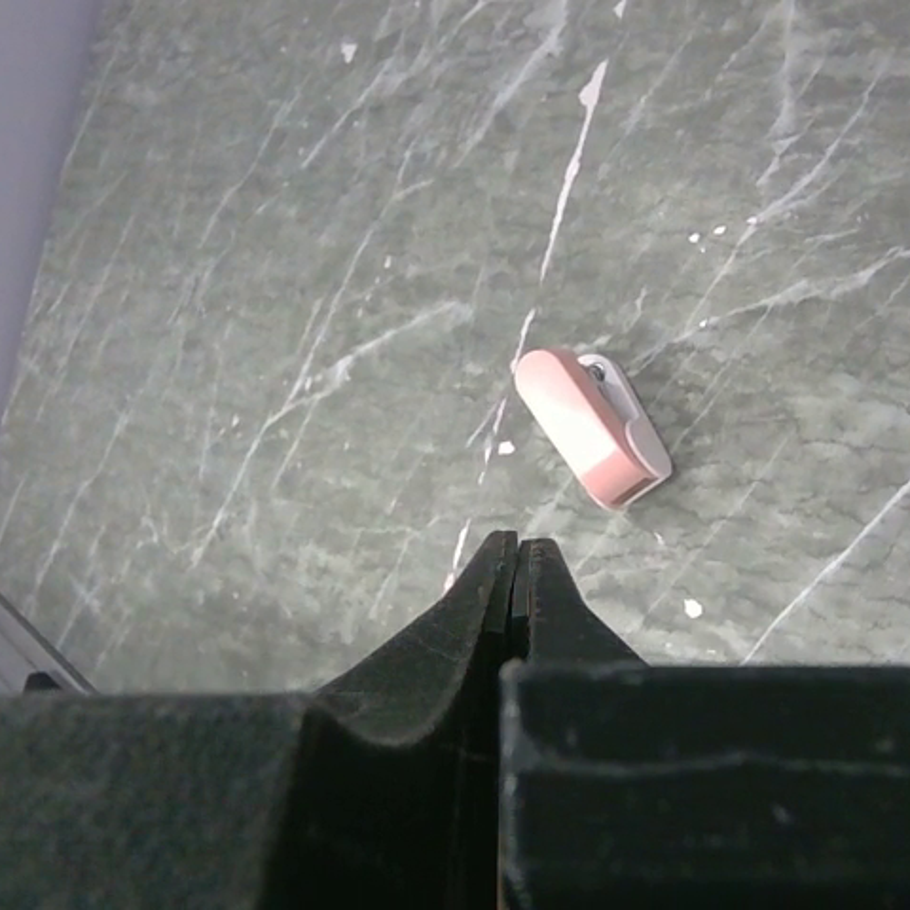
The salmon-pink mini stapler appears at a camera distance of 30.3 cm.
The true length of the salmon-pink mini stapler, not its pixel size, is 6.5 cm.
